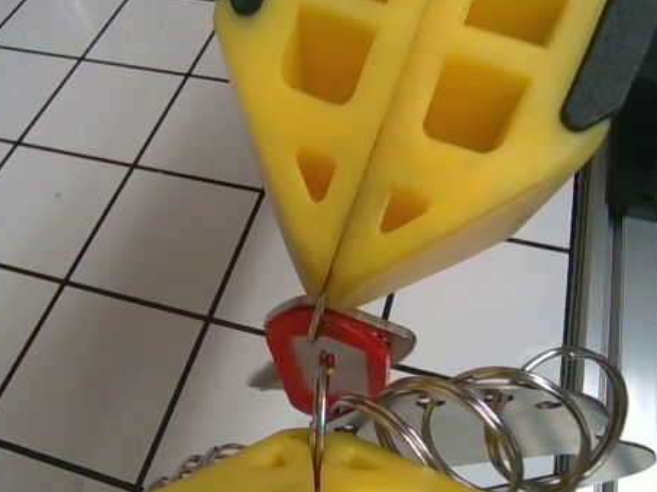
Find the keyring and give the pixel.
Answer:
(489, 427)

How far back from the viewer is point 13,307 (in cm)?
34.5

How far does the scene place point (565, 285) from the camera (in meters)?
0.342

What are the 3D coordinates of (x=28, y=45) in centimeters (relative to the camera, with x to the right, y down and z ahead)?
(-26.3, -17.6, 49.0)

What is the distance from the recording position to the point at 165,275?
1.163 feet

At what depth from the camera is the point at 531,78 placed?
2.73 inches

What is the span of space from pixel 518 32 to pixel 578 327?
0.940 feet

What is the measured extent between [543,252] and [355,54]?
309 mm

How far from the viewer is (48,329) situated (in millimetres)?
336

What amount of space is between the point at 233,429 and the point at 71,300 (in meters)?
0.135

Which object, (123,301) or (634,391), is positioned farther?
(123,301)

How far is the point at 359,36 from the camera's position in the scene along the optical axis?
0.073 meters

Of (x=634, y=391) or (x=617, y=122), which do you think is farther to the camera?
(x=617, y=122)

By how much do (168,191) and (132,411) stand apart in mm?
154

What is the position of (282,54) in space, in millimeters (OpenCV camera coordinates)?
(-6, -24, 73)

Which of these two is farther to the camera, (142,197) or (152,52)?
(152,52)

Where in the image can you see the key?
(346, 346)

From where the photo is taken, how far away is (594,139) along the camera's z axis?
0.236 ft

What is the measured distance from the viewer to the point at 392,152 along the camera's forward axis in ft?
0.240
